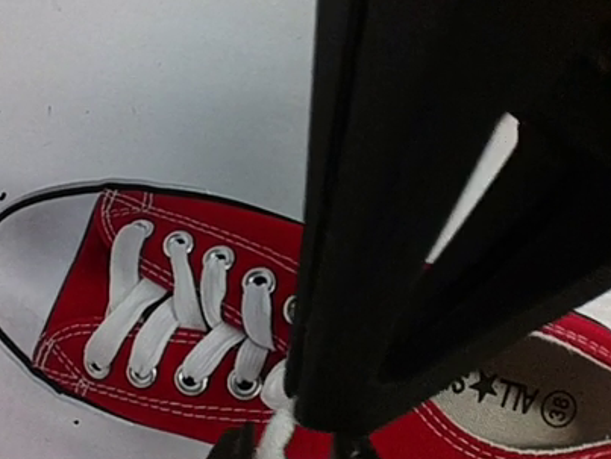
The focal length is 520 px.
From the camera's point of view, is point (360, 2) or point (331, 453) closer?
point (360, 2)

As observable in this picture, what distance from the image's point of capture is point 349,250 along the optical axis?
61 mm

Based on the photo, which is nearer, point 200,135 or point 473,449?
point 473,449

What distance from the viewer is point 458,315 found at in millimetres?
79

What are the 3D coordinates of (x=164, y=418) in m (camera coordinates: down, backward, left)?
(0.057, -0.144, 0.042)

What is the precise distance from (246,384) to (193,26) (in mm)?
195

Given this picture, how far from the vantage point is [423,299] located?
0.276 feet

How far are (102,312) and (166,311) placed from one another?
24 mm

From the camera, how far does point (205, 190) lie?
0.715 feet

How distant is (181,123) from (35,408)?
0.14m

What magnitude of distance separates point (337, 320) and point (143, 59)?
226mm

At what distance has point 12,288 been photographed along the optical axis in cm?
15.8

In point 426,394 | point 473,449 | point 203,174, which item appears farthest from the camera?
point 203,174

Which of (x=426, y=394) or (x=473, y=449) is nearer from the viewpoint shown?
(x=426, y=394)

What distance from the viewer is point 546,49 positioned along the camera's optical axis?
40 millimetres

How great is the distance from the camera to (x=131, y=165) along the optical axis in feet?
0.74

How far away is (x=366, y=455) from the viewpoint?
0.270ft

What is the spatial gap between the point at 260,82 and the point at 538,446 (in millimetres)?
194

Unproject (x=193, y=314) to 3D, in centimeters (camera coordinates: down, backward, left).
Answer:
(2.5, -15.0, 3.3)

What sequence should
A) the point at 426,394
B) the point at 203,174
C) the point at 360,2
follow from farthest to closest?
the point at 203,174 > the point at 426,394 > the point at 360,2

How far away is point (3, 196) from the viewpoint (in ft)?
0.74

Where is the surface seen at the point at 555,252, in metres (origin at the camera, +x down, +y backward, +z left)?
(0.004, -0.073, -0.038)

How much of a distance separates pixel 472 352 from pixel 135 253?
11.6 cm
